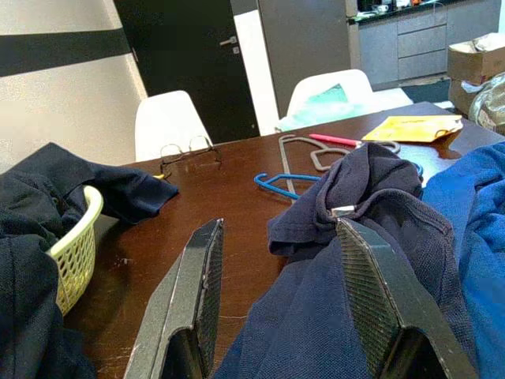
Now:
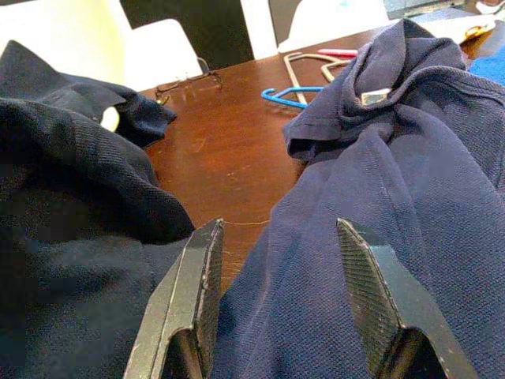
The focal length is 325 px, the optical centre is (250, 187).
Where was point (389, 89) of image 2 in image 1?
[354, 206]
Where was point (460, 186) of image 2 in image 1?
hidden
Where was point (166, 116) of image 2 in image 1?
[165, 192]
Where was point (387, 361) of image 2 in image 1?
on the gripper
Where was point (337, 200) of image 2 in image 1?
[304, 310]
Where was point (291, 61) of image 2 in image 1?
[285, 143]
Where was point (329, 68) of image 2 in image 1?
[317, 154]
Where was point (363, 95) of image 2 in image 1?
[332, 209]
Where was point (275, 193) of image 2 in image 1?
[258, 286]
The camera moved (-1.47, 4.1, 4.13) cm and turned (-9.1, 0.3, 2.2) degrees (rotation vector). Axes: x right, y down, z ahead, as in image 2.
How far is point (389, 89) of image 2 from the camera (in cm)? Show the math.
Match in image 1: (354, 206)
Lens distortion: small
Corrected for the turn = (354, 206) rotated by (9.1, -0.3, -2.2) degrees = (352, 150)
Shift in y = 150 − 89 = 61 px
Pixels from centre = 150 − 187 = -37 px
Depth = (focal length × move down − pixels from centre × move ahead) ÷ shift = (325 × 4.1 − (-37) × 4.13) ÷ 61 = (1332.5 − (-152.81)) ÷ 61 = 1485.31 ÷ 61 = 24.3 cm
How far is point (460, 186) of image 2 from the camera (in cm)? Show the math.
Match in image 1: hidden, so can't triangulate
Estimated depth ≈ 17.2 cm
